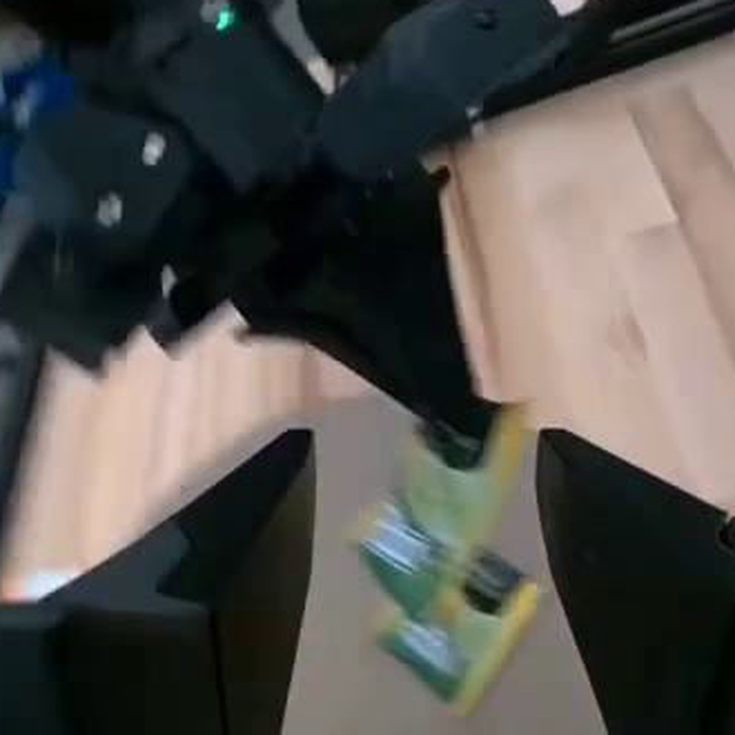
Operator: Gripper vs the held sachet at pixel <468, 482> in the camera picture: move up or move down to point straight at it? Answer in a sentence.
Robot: Move the hand down.
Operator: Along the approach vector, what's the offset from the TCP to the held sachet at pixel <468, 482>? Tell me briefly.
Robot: Still 9.0 cm.
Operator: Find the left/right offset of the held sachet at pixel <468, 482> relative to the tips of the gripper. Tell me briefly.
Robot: About 2.0 cm right, I think.
